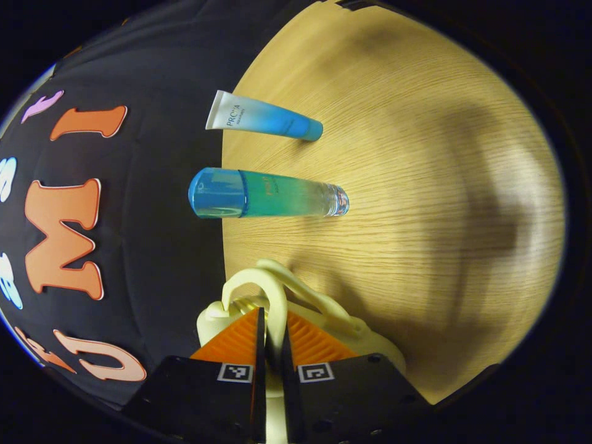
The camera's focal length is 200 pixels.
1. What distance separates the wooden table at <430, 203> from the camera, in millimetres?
roughly 131 millimetres
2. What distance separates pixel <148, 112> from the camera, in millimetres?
roughly 385 millimetres
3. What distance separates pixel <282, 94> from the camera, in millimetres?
roughly 292 millimetres
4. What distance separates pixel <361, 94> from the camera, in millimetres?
roughly 169 millimetres
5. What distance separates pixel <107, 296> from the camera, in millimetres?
roughly 297 millimetres
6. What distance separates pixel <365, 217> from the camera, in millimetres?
roughly 182 millimetres
